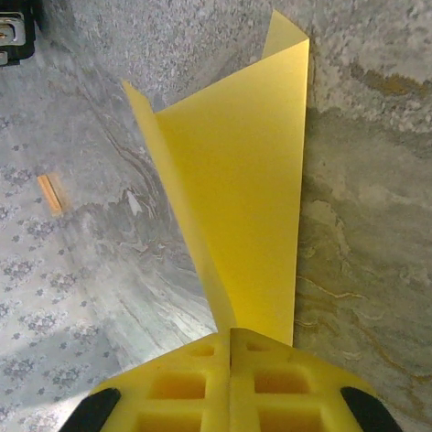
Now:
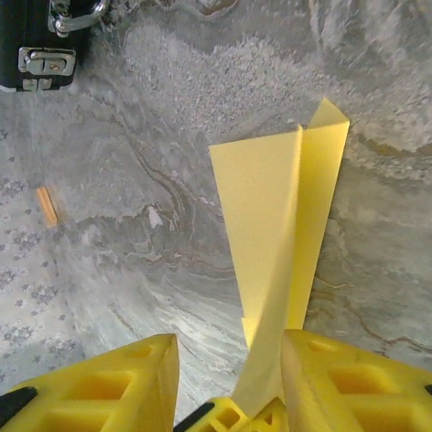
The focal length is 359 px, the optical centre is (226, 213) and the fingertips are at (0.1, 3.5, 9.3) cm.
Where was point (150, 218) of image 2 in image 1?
[130, 204]
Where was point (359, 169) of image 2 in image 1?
[356, 123]
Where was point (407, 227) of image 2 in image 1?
out of view
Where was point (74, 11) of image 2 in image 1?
out of view
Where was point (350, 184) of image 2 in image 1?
[344, 147]
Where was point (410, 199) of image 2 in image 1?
out of view
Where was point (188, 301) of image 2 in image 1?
[179, 298]
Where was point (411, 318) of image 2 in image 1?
out of view
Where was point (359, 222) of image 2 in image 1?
[362, 206]
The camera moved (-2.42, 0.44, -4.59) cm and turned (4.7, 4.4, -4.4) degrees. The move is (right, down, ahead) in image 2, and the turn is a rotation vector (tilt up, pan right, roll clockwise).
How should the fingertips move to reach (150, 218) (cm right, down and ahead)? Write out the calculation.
In image 1: (130, 204)
Lens distortion: small
Without the rotation = (130, 204) rotated by (-4.7, -4.4, 4.4) degrees = (100, 225)
Shift in x = 100 − 150 = -50 px
Pixels from centre = 100 − 226 = -126 px
Depth = (focal length × move right − pixels from centre × move ahead) ÷ shift = (359 × (-2.42) − (-126) × (-4.59)) ÷ (-50) = (-868.78 − 578.34) ÷ (-50) = -1447.12 ÷ (-50) = 28.9 cm
Right of the camera = (x − centre x) × depth ÷ focal length = (150 − 226) × 28.9 ÷ 359 = -6.1 cm
Down from the camera = (y − centre y) × depth ÷ focal length = (218 − 213) × 28.9 ÷ 359 = 0.4 cm
From the fingertips = (right, down, depth) − fingertips = (-6.1, 0.4, 28.9) − (0.1, 3.5, 9.3) = (-6.2, -3.1, 19.6) cm
Between the fingers? no
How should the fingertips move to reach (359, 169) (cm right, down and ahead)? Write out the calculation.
In image 1: (356, 123)
Lens distortion: small
Without the rotation = (356, 123) rotated by (-4.7, -4.4, 4.4) degrees = (329, 164)
Shift in x = 329 − 359 = -30 px
Pixels from centre = 329 − 226 = 103 px
Depth = (focal length × move right − pixels from centre × move ahead) ÷ shift = (359 × (-2.42) − 103 × (-4.59)) ÷ (-30) = (-868.78 − (-472.77)) ÷ (-30) = -396.01 ÷ (-30) = 13.2 cm
Right of the camera = (x − centre x) × depth ÷ focal length = (359 − 226) × 13.2 ÷ 359 = 4.9 cm
Down from the camera = (y − centre y) × depth ÷ focal length = (169 − 213) × 13.2 ÷ 359 = -1.6 cm
From the fingertips = (right, down, depth) − fingertips = (4.9, -1.6, 13.2) − (0.1, 3.5, 9.3) = (4.8, -5.1, 3.9) cm
Between the fingers? no
